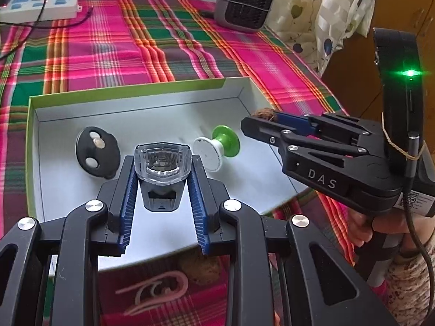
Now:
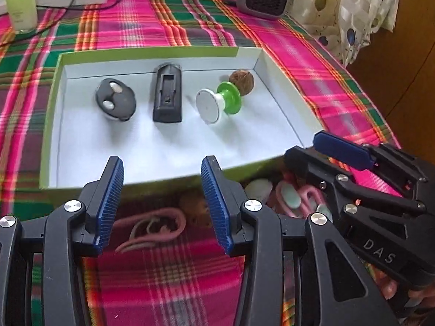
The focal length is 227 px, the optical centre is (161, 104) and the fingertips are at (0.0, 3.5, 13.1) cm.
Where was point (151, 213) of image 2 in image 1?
[154, 279]
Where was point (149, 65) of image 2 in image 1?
[130, 102]
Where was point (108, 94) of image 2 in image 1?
[89, 147]
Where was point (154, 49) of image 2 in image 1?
[134, 84]
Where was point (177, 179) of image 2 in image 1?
[179, 251]
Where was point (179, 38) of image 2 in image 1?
[157, 63]
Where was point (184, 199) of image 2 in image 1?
[184, 262]
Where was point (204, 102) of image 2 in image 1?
[203, 150]
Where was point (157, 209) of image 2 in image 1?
[159, 274]
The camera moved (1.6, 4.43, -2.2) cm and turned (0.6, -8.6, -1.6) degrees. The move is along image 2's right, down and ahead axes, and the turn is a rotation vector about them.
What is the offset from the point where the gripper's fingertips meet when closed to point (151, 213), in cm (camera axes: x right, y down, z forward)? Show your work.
In image 1: (154, 279)
Lens distortion: too large to triangulate
Depth by eye ≈ 13.9 cm
Right of the camera ≈ -0.7 cm
Down from the camera ≈ 7.3 cm
Offset = (right, down, depth) − fingertips = (-0.7, 7.3, 13.9) − (0.0, 3.5, 13.1) = (-0.7, 3.8, 0.8) cm
Would closing now pinch that exact spot? no
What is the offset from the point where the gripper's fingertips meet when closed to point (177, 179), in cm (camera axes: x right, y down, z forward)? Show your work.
In image 1: (179, 251)
Lens distortion: too large to triangulate
Depth by eye ≈ 13.7 cm
Right of the camera ≈ 1.0 cm
Down from the camera ≈ 4.7 cm
Offset = (right, down, depth) − fingertips = (1.0, 4.7, 13.7) − (0.0, 3.5, 13.1) = (1.0, 1.2, 0.6) cm
Would closing now pinch that exact spot? maybe
